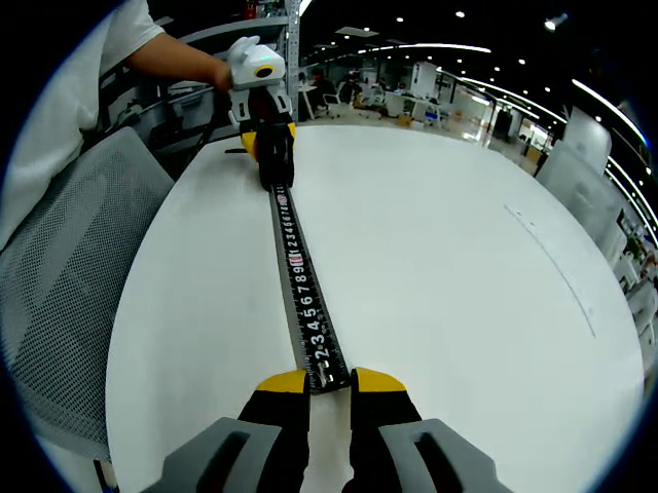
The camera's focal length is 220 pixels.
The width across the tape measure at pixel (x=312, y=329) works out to twenty-seven millimetres.
